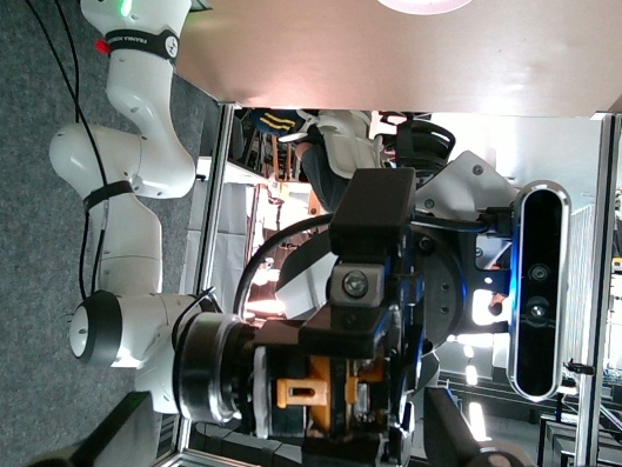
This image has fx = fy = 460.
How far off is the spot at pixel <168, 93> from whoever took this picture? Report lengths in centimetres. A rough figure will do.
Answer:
86 cm
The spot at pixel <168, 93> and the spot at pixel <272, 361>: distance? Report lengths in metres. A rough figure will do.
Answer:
0.75 m
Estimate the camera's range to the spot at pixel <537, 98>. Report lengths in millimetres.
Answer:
1185 mm
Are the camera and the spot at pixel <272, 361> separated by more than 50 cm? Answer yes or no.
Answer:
No
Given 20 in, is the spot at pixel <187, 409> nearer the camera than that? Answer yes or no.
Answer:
Yes
